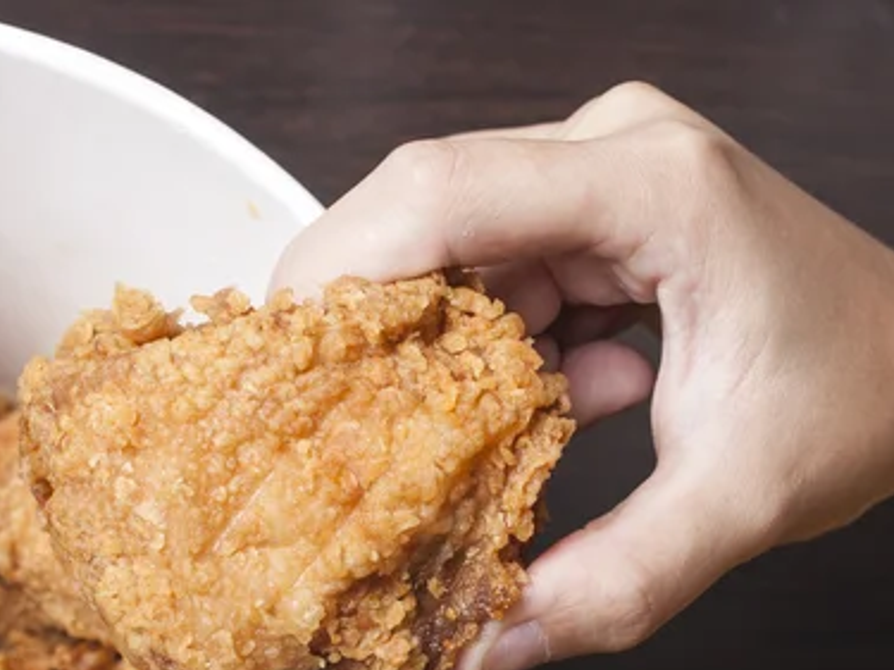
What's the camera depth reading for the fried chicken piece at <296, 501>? 43.3 centimetres
